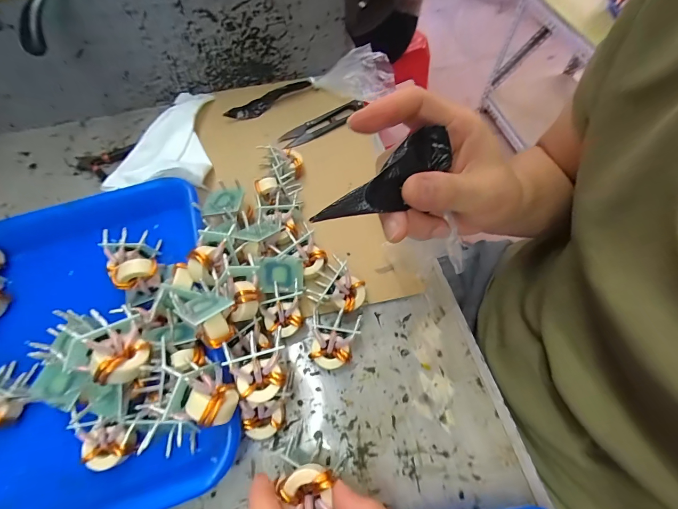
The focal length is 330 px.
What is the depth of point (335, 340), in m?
0.23
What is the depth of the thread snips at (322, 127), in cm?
36.5
